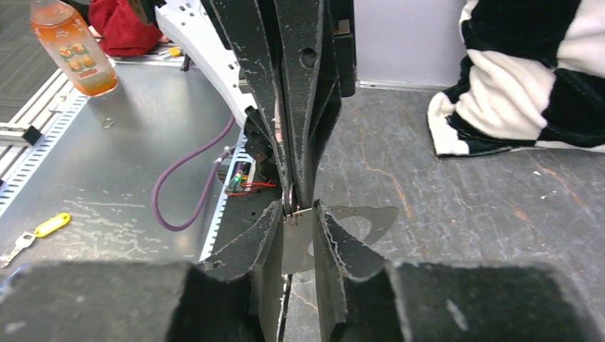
The point at (120, 178) lies at roughly 51.6 centimetres from the camera.
The point at (39, 26) lies at roughly 51.3 centimetres from the camera.
The point at (263, 270) lies at roughly 6.8 centimetres from the camera.
The point at (506, 236) lies at roughly 44.7 centimetres from the camera.
The point at (445, 155) lies at roughly 53.2 centimetres from the camera.
The point at (261, 187) lies at roughly 49.3 centimetres from the camera.
